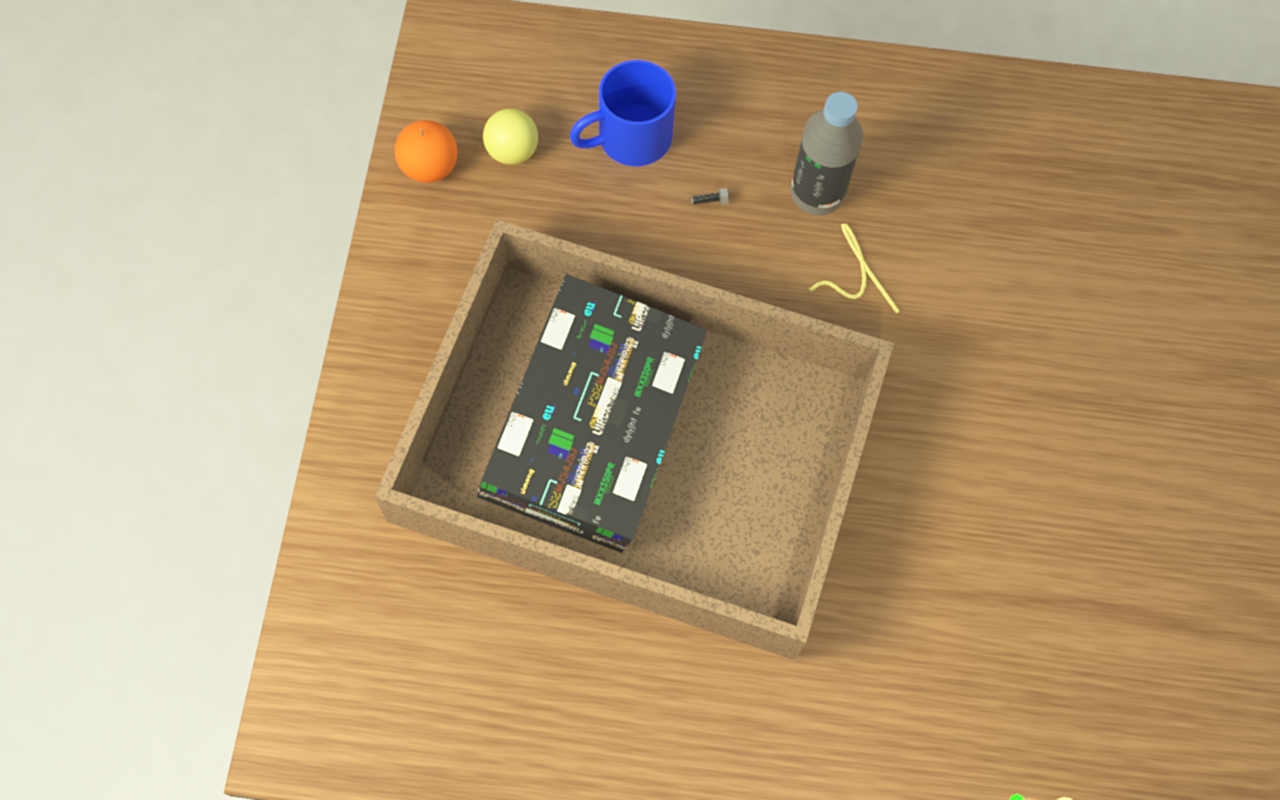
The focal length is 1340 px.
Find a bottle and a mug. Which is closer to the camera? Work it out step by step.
Bottle: pixel (827, 156), depth ≈ 130.2 cm
Mug: pixel (632, 102), depth ≈ 144.1 cm
Compare the depths: 130.2 < 144.1
Closer to the camera: bottle
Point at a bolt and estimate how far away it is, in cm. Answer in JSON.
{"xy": [712, 197], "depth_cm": 139.4}
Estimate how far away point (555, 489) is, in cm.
120.4
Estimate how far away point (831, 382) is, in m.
1.326
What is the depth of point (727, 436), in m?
1.302
